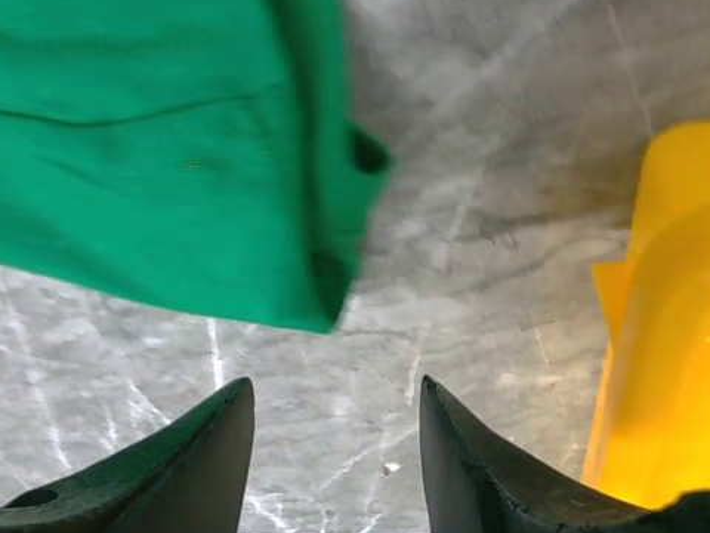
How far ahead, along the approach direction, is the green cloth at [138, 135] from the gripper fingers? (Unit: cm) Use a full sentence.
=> In the pointing direction, the distance still to close between the jaws and the green cloth is 4.8 centimetres.
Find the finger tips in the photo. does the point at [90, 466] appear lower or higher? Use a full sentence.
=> In the photo, the point at [90, 466] appears lower than the finger tips.
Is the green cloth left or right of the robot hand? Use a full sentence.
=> The green cloth lies to the gripper's left.
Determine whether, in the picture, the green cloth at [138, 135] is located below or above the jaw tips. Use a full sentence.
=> The green cloth at [138, 135] appears above the jaw tips in the picture.
